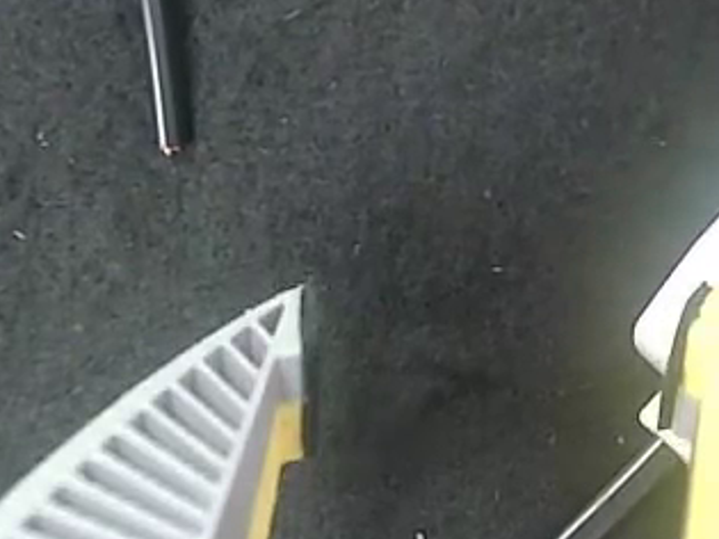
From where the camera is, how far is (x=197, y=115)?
14.2 centimetres

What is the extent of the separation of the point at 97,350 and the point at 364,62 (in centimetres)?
5.3

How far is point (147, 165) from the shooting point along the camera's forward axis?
0.142 m

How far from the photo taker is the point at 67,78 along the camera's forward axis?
14.0 centimetres

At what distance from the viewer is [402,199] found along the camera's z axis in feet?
0.480

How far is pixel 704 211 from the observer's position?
0.151 metres

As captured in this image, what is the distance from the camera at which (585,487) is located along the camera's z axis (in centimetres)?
15.3

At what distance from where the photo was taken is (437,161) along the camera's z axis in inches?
5.76

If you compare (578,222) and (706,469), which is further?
(578,222)

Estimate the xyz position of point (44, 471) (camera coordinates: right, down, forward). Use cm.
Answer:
(-2.8, 1.8, 9.8)

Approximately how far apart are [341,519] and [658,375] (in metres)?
0.050

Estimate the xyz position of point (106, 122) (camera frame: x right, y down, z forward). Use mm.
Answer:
(-34, -20, 141)

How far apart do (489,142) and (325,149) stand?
2.4 centimetres

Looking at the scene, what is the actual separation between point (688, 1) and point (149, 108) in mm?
79

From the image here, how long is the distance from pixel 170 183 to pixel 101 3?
26 millimetres

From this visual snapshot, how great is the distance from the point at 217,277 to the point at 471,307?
3.6cm

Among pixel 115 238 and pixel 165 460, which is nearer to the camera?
pixel 165 460

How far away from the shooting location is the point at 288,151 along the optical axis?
14.4cm

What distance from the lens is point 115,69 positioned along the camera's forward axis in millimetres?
141

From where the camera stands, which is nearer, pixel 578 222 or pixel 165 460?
pixel 165 460

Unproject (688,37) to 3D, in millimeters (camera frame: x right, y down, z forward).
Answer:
(48, -34, 148)
